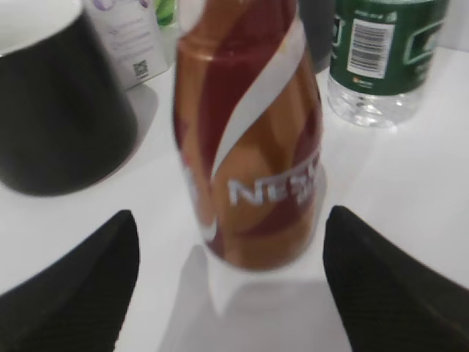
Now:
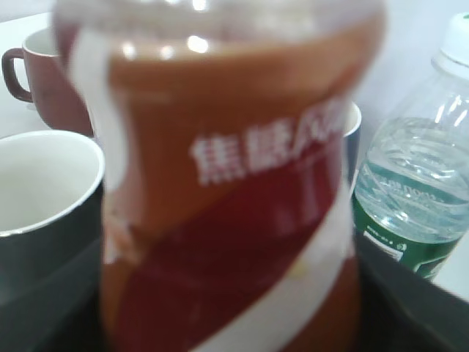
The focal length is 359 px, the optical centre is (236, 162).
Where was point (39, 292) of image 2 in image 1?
on the gripper
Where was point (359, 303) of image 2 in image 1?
on the gripper
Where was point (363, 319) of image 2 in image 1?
on the gripper
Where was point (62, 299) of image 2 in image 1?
on the gripper
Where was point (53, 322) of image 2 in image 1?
on the gripper
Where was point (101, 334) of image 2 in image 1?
on the gripper
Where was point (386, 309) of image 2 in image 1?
on the gripper
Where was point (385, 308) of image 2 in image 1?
on the gripper
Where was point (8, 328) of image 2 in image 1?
on the gripper
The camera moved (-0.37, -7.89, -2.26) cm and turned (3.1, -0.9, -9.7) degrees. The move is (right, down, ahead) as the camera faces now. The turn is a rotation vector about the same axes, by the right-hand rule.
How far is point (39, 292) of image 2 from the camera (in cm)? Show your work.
Same point in image 1: it moves with the camera, so can't triangulate
Depth by eye ≈ 7.5 cm
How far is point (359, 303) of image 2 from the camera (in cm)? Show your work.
Same point in image 1: it moves with the camera, so can't triangulate
Depth by eye ≈ 8.4 cm
